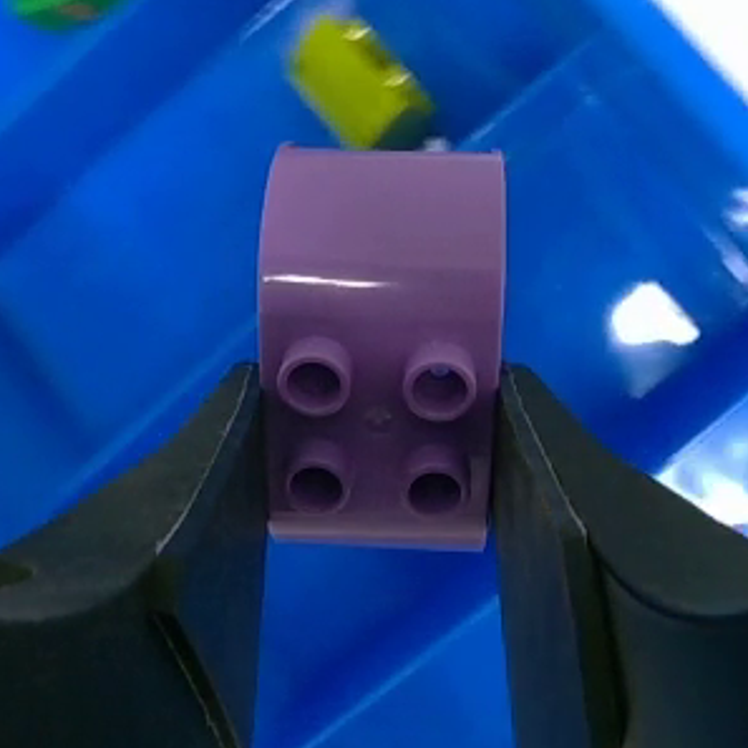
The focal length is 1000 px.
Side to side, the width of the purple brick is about 31 mm.
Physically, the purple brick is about 55 mm in length.
